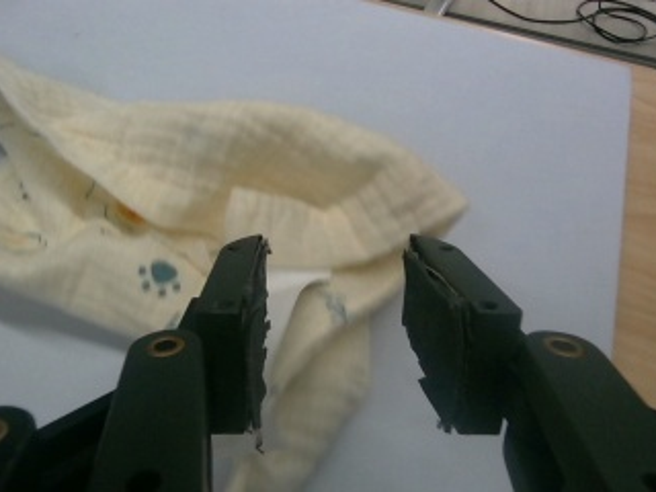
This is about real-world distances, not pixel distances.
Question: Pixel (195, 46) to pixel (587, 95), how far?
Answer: In the real scene, pixel (195, 46) and pixel (587, 95) are separated by 0.256 m, point to point.

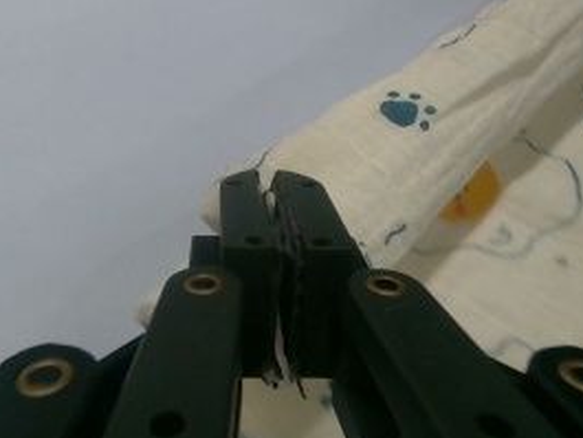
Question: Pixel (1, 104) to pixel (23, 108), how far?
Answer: In the real scene, pixel (1, 104) and pixel (23, 108) are separated by 0.012 m, point to point.

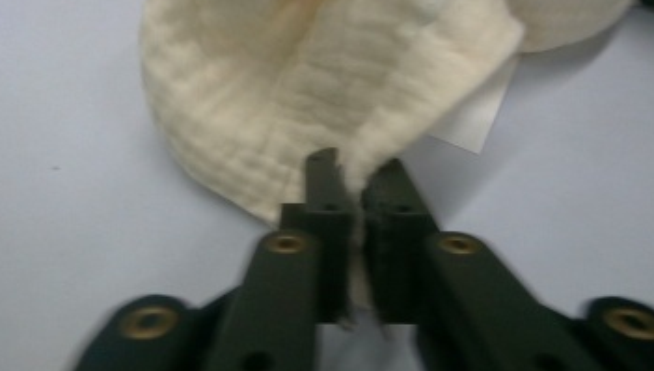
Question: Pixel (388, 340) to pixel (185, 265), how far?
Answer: In the real scene, pixel (388, 340) and pixel (185, 265) are separated by 0.057 m, point to point.

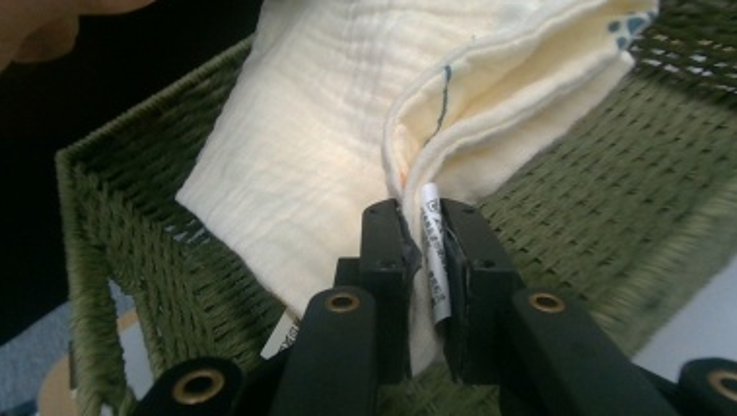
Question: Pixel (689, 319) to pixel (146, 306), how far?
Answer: In the real scene, pixel (689, 319) and pixel (146, 306) are separated by 0.274 m, point to point.

